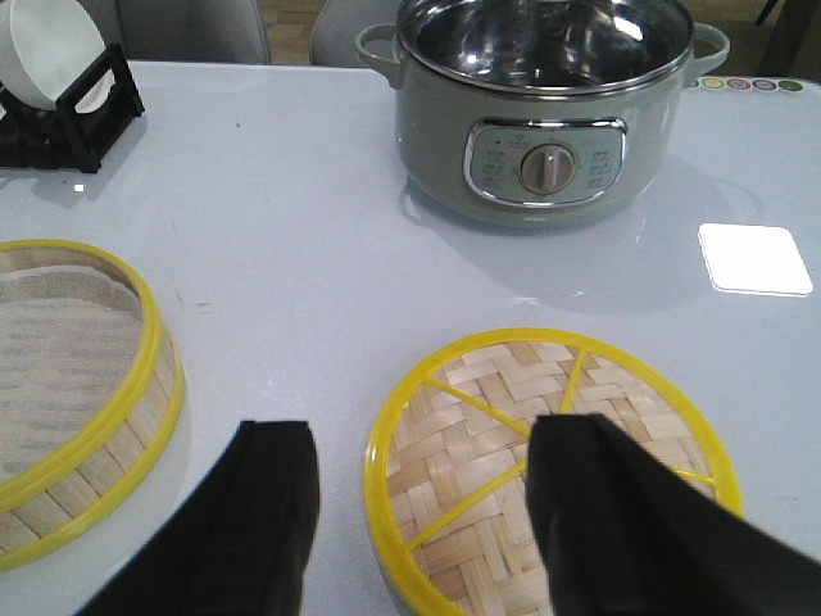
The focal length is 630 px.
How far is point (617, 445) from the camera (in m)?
0.098
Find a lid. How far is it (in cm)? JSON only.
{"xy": [562, 48], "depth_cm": 57.2}
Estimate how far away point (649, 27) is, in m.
0.513
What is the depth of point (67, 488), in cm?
35.1
